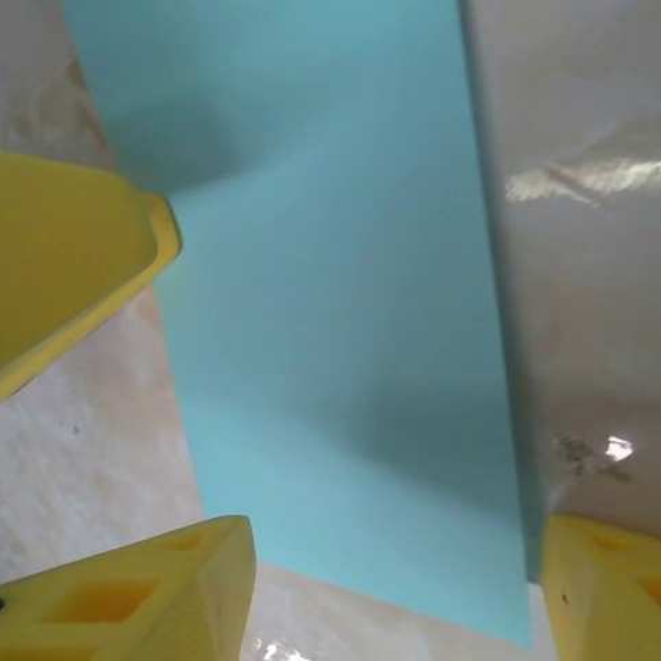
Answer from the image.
> pointing line of jaws within 3 centimetres of the blue sheet at 302,130
Format: JSON
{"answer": false}
> Along the approach direction, how far is the blue sheet at 302,130 past the fingertips in centimetres? Format: JSON
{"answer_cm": 4}
